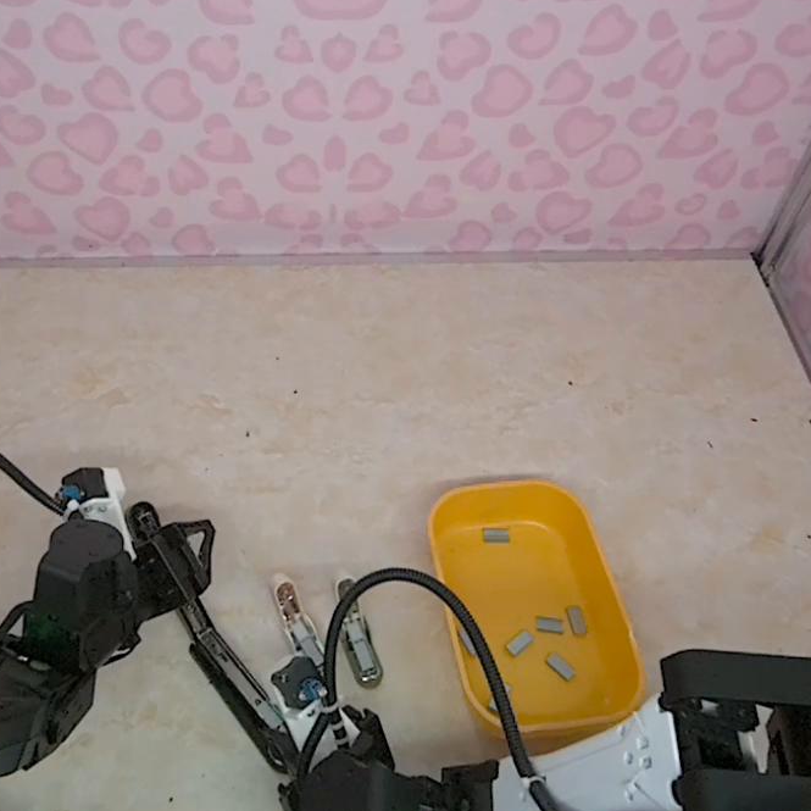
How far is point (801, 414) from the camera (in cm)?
107.2
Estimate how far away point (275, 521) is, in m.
0.992
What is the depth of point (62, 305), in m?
1.197
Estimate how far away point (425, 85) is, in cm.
107.4
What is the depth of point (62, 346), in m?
1.149
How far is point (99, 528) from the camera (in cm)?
72.0
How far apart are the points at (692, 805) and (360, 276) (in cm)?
83.7
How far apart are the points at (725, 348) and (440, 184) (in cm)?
41.2
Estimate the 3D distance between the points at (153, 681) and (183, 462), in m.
0.246
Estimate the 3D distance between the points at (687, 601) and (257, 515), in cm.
45.1
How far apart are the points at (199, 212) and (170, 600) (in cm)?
57.4
